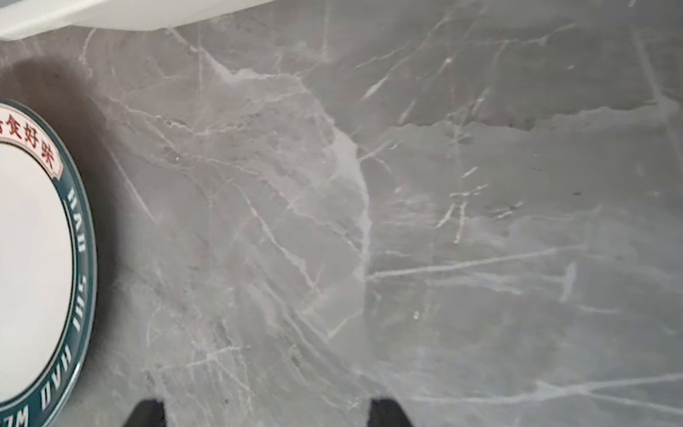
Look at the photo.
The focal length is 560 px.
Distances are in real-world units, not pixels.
Quick check: how far is the point at column 645, row 22 from the point at column 158, row 126? 7.9 inches
Is the point at column 645, row 22 located more distant from the camera compared to the point at column 41, row 192? True or false? false
If you measured from the camera, would the point at column 158, row 126 or the point at column 478, row 75 be closer? the point at column 478, row 75
please estimate depth for the point at column 511, row 236 7.4 inches
the depth at the point at column 166, row 199? 10.3 inches
The point at column 71, row 311: less than 30 inches from camera? True or false? true
